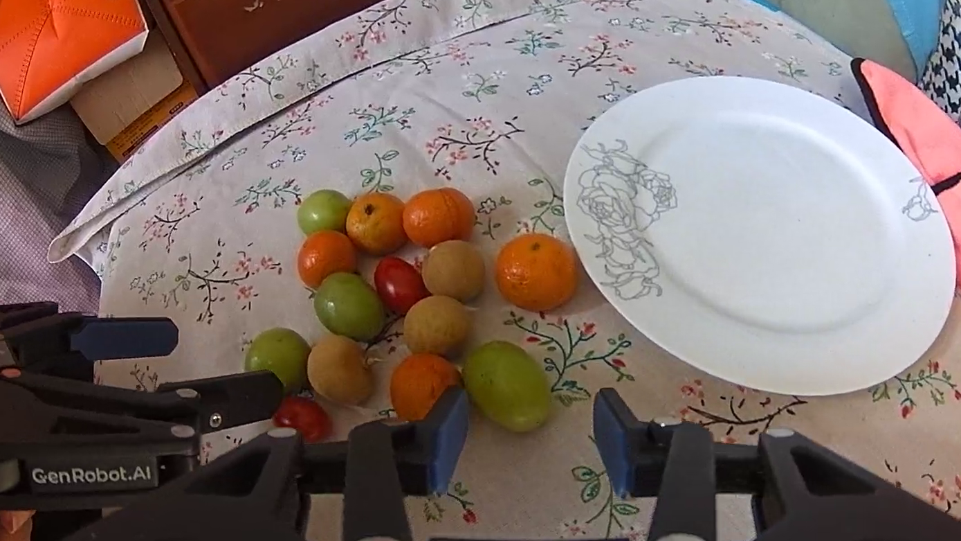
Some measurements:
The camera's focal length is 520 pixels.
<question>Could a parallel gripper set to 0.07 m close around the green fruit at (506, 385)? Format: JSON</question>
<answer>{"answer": true}</answer>
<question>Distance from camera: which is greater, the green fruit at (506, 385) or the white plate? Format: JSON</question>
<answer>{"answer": "white plate"}</answer>
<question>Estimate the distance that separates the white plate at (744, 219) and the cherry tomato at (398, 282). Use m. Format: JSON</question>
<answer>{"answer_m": 0.167}</answer>
